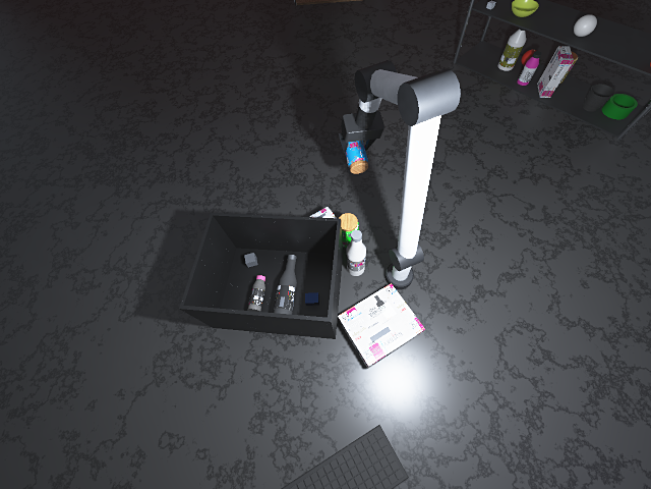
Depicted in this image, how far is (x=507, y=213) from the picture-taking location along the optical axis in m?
1.112

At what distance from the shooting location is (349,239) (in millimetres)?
1039

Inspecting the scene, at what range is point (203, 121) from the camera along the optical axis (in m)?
1.472

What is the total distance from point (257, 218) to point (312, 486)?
2.365 feet

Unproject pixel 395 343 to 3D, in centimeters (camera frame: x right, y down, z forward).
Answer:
(19.8, 28.1, 87.7)

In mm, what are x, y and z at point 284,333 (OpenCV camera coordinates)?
(-128, 276, 959)

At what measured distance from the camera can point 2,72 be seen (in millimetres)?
1813

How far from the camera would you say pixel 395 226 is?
1.123m

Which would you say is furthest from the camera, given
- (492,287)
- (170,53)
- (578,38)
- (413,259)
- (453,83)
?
(170,53)

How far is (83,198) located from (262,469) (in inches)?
49.72

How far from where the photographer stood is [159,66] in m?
1.715

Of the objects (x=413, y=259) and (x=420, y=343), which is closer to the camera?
(x=413, y=259)

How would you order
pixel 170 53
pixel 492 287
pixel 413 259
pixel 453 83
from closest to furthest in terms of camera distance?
pixel 453 83
pixel 413 259
pixel 492 287
pixel 170 53

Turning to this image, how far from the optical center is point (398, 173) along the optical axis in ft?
4.050

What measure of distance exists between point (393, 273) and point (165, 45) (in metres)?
1.898

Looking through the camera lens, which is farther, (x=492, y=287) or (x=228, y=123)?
(x=228, y=123)

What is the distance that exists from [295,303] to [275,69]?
1.270 meters

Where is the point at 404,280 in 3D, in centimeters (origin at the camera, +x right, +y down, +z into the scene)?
(25.2, 11.5, 98.8)

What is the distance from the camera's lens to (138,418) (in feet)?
2.934

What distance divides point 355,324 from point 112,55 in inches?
82.31

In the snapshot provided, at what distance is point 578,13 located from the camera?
1237 mm

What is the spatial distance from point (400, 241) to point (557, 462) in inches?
26.45
